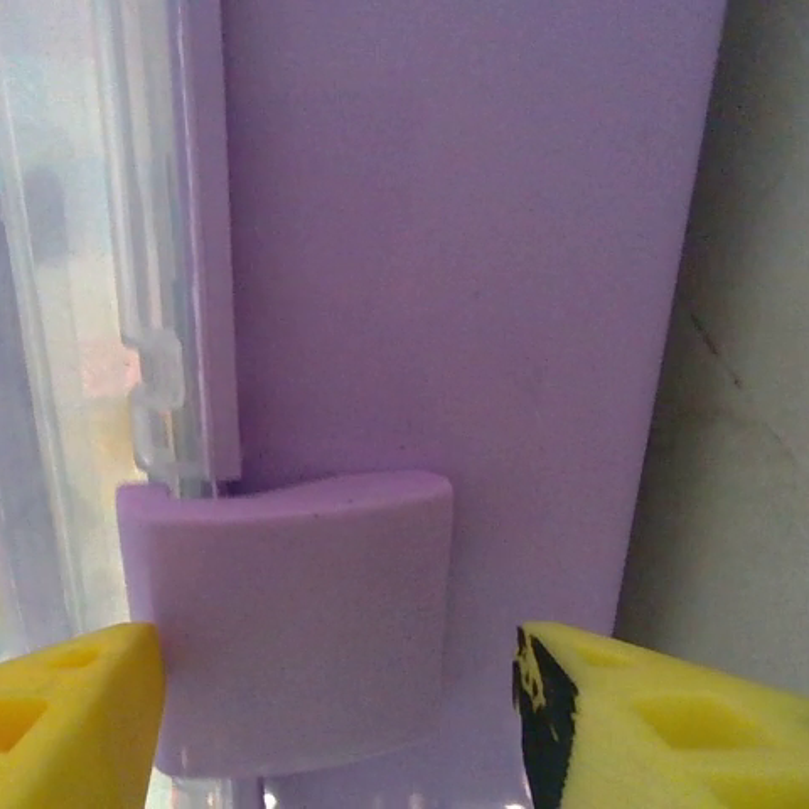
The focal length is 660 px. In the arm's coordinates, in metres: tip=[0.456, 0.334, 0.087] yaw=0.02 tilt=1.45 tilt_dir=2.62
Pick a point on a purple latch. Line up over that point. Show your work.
Purple latch: pixel (287, 616)
Going straight down, the gripper lands at: (336, 656)
Error right in the image ≈ 0.003 m
Error up in the image ≈ 0.007 m
Image right, in the arm's axes = (cos(yaw), sin(yaw)) = (cos(0.02), sin(0.02)) = (1.000, 0.020)
Image up, in the arm's axes = (-sin(yaw), cos(yaw)) = (-0.020, 1.000)
Move = error right × image right + error up × image up = 0.003 × (1.000, 0.020) + 0.007 × (-0.020, 1.000) = (0.003, 0.007) m
Goal = tip + move = (0.456, 0.334) + (0.003, 0.007) = (0.459, 0.341) m
Length of the move = √(0.003² + 0.007²) = 0.008 m
Lined up to begin with (within 0.02 m)? 0.008 < 0.02, so yes
